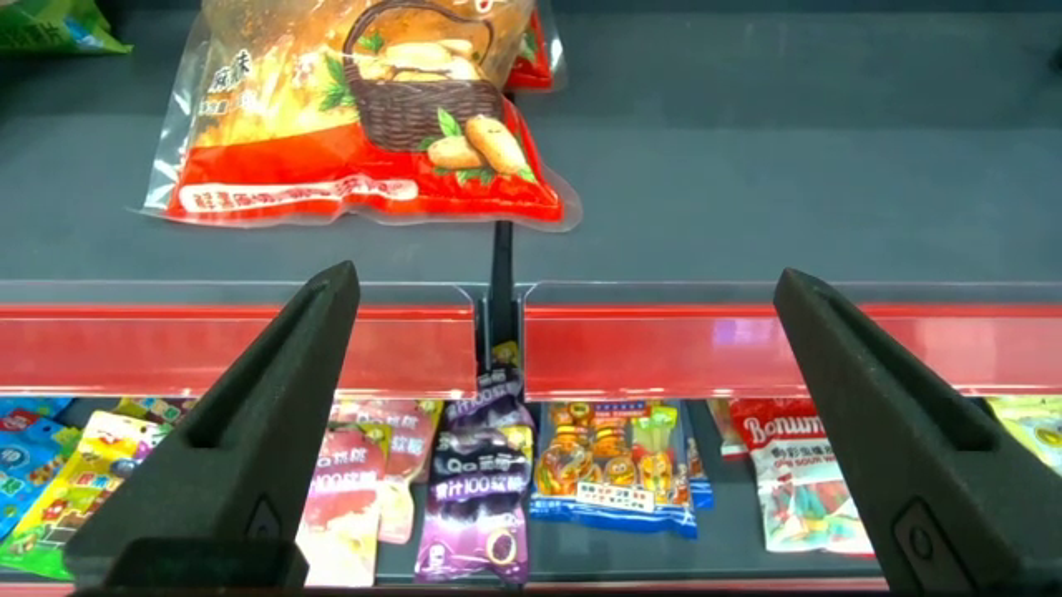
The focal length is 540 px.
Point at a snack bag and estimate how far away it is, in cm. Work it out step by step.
Location: (609, 470)
Edge pixels: (539, 453), (686, 470)
Apparent size = √((686 - 539)² + (470 - 453)²) = 148 px
Actual size ≈ 15.4 cm
Distance from the camera = focal length · actual size / apparent size = 540 · 15.4 / 148 = 56.2 cm
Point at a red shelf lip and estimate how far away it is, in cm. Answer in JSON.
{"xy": [606, 350], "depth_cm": 21.6}
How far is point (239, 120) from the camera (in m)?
0.24
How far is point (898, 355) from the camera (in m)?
0.09
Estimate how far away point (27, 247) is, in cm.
24.1
